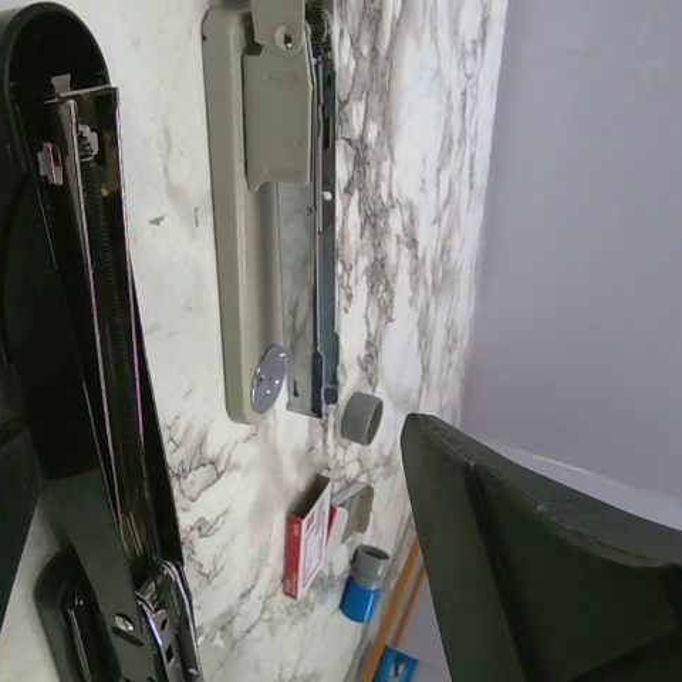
the white-and-red box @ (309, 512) forward separation from the fingertips along the gripper's pointing direction (centimetres):
7.2
the white-and-red box lateral side vs the fingertips:
right
